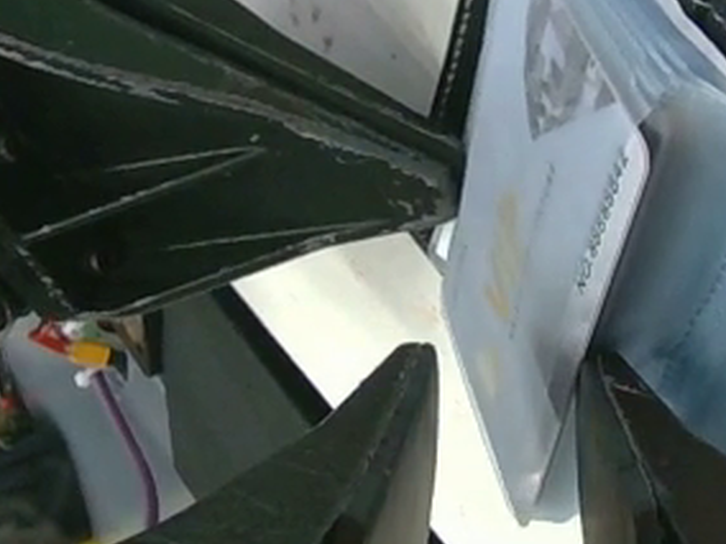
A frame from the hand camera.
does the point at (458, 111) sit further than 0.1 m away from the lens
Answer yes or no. Yes.
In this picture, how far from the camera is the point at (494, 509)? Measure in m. About 0.234 m.
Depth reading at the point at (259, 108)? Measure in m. About 0.178 m.
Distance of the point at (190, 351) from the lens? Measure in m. About 0.412 m.
